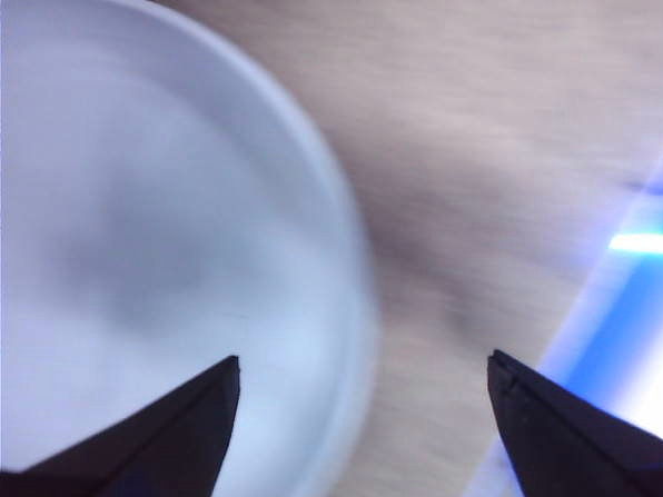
How should the TCP move, along its own three axes, to reach the plate at (181, 227)?
A. 62 mm right; 24 mm down; 58 mm forward
B. 62 mm right; 24 mm up; 58 mm forward
C. 62 mm left; 24 mm up; 58 mm forward
D. 62 mm left; 24 mm down; 58 mm forward
C
